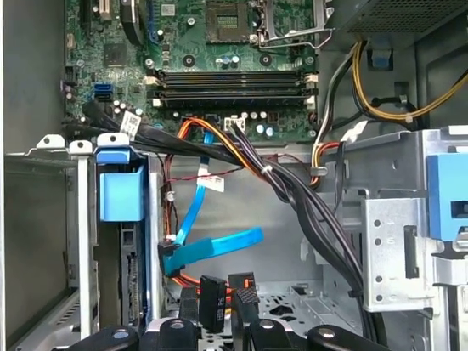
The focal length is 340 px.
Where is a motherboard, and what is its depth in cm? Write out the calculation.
Location: (171, 43)
Edges: (65, 54), (315, 54)
Span in pixels = 315 - 65 = 250 px
True span ≈ 24.2 cm
Distance from the camera = focal length · true span / span in pixels = 340 · 24.2 / 250 = 32.9 cm
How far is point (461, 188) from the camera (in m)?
0.17
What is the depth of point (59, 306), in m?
0.27
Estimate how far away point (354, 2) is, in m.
0.27
